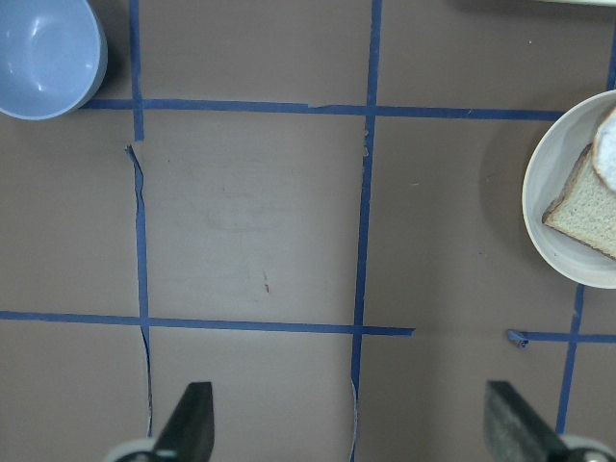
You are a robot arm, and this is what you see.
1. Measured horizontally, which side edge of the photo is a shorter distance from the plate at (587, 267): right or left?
right
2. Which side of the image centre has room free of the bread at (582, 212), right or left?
left
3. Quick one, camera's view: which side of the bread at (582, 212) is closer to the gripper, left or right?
left
